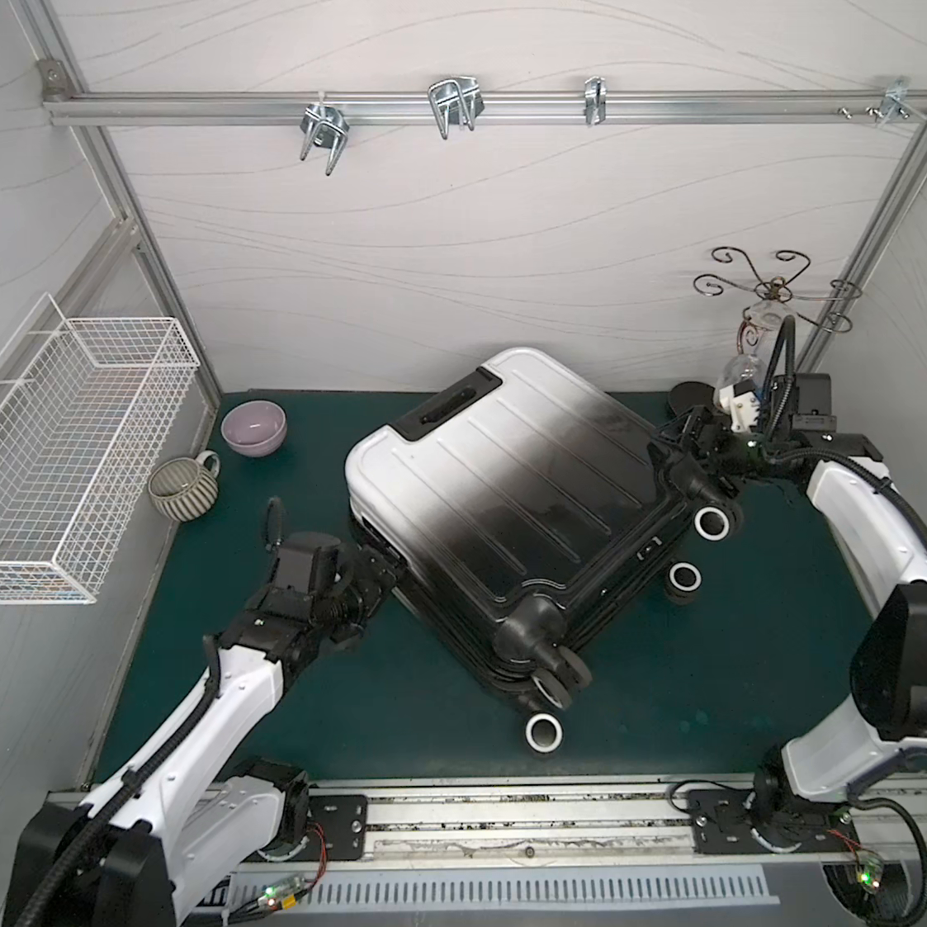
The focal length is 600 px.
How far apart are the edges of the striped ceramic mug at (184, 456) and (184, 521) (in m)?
0.122
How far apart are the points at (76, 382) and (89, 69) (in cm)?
42.2
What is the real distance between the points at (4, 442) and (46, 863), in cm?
46.4
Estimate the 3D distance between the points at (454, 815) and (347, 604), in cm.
30.6
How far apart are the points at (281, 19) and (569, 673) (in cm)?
88.3
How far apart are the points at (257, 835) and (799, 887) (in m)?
0.623
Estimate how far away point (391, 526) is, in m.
0.797
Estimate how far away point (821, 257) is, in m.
1.035
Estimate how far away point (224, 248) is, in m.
1.005
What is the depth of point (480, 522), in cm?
78.6
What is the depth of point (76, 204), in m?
0.883
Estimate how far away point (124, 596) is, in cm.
94.6
